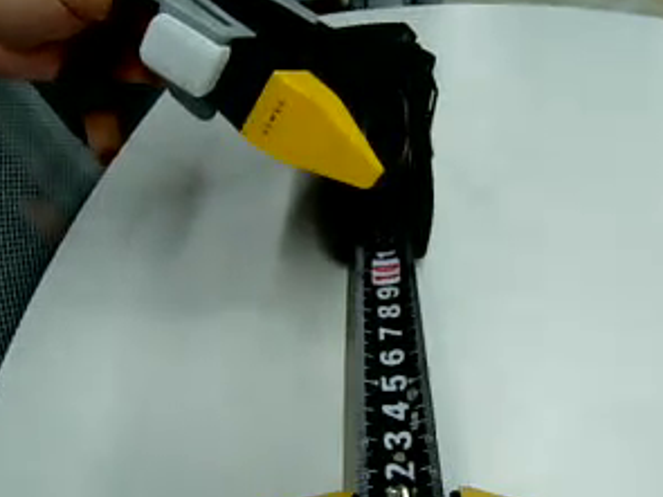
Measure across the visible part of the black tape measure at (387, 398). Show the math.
Physical size ≈ 2.0 cm
Endpoints: (359, 401), (430, 395)
Apparent size = sqrt((430 - 359)^2 + (401 - 395)^2) = 71 px
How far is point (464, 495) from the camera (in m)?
0.10
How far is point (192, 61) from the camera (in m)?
0.14
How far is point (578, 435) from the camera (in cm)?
14.2
